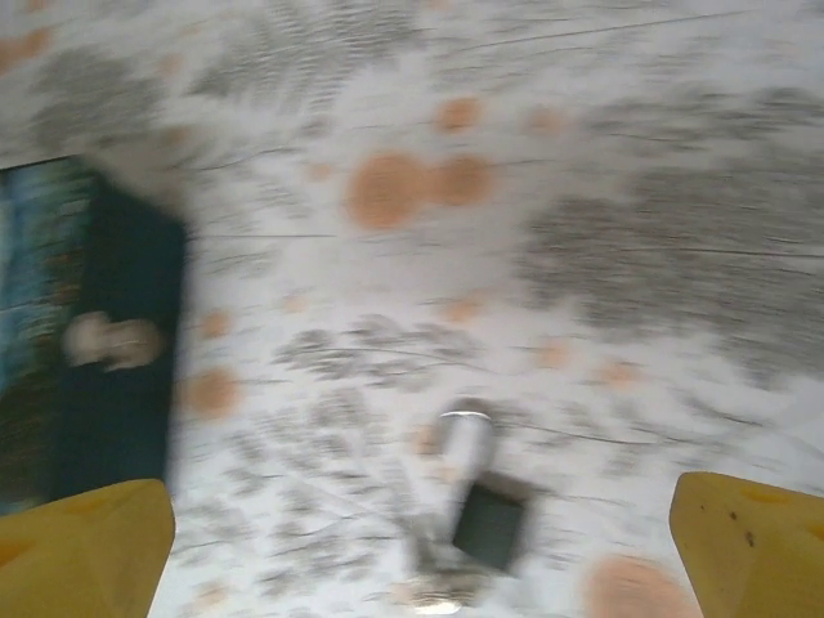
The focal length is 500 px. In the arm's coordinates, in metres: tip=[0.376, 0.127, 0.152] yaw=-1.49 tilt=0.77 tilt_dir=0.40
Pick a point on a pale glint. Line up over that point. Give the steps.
Pale glint: at (435, 590)
Spot straight below the gripper: (507, 472)
Gap right in the image ≈ -0.034 m
Gap up in the image ≈ -0.048 m
Image right, in the arm's axes = (cos(yaw), sin(yaw)) = (cos(-1.49), sin(-1.49)) = (0.081, -0.997)
Image up, in the arm's axes = (-sin(yaw), cos(yaw)) = (0.997, 0.081)
Move = gap right × image right + gap up × image up = -0.034 × (0.081, -0.997) + (-0.048) × (0.997, 0.081) = (-0.051, 0.030) m
New position = tip + move = (0.376, 0.127) + (-0.051, 0.030) = (0.325, 0.157) m
Length of the move = √((-0.051)² + 0.030²) = 0.059 m
Already lined up (within 0.02 m)? 0.059 ≥ 0.02, so no
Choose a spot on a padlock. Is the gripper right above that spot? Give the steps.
Padlock: at (491, 524)
Spot straight below the gripper: (507, 472)
Gap right in the image ≈ -0.008 m
Gap up in the image ≈ -0.020 m
Image right, in the arm's axes = (cos(yaw), sin(yaw)) = (cos(-1.49), sin(-1.49)) = (0.081, -0.997)
Image up, in the arm's axes = (-sin(yaw), cos(yaw)) = (0.997, 0.081)
Move = gap right × image right + gap up × image up = -0.008 × (0.081, -0.997) + (-0.020) × (0.997, 0.081) = (-0.021, 0.006) m
New position = tip + move = (0.376, 0.127) + (-0.021, 0.006) = (0.355, 0.133) m
Length of the move = √((-0.021)² + 0.006²) = 0.022 m
Lined up (within 0.02 m)? 0.022 ≥ 0.02, so no
